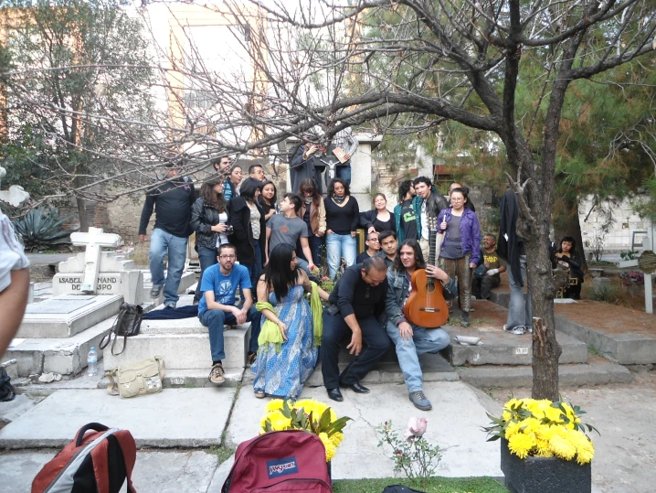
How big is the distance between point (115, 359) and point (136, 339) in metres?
0.29

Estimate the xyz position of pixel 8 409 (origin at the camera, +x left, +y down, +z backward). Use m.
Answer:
(2.90, 1.47, -4.89)

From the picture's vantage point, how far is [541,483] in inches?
113

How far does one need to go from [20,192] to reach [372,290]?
4666 millimetres

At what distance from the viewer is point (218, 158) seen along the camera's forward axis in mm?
3183

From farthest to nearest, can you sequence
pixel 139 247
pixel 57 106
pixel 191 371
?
1. pixel 139 247
2. pixel 191 371
3. pixel 57 106

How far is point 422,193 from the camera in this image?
289 inches

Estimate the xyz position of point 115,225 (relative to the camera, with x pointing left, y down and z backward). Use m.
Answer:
(7.79, -0.77, -19.75)

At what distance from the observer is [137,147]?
3282 millimetres

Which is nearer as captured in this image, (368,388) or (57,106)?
(57,106)

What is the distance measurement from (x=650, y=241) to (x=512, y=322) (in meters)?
3.40

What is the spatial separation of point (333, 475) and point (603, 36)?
549 centimetres

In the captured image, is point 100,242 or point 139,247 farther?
point 139,247

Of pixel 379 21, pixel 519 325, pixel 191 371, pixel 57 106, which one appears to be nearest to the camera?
pixel 57 106

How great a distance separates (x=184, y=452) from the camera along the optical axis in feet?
13.7

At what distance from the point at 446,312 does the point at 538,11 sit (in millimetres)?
3167

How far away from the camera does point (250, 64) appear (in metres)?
3.57

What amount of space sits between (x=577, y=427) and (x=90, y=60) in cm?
418

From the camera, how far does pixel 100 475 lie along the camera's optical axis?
2.70 meters

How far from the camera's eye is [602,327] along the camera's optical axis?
21.3 feet

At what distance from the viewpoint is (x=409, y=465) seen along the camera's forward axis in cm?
315

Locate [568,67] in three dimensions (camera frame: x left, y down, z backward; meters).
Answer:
(-1.55, -1.15, -3.45)

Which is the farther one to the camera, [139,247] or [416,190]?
[139,247]
